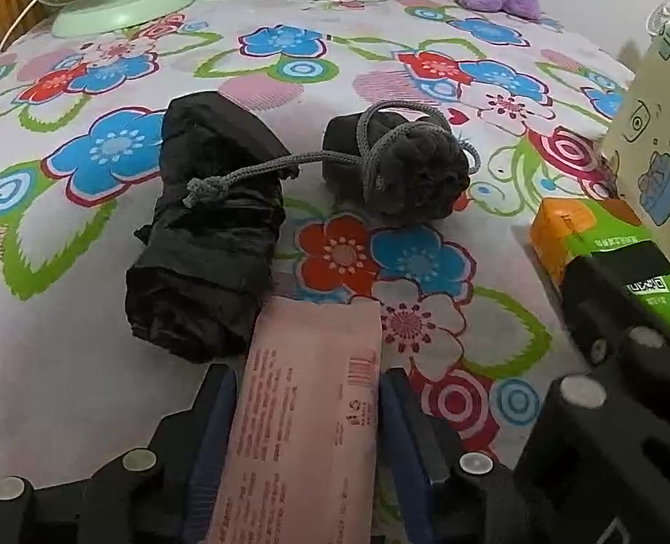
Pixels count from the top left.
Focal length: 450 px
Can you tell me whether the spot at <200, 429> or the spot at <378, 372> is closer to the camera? the spot at <200, 429>
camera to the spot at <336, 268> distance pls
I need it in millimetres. approx. 161 mm
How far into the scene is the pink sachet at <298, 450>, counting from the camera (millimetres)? approx. 107 mm
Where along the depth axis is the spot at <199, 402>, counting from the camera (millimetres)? approx. 100 mm
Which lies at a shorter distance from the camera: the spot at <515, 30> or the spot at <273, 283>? the spot at <273, 283>
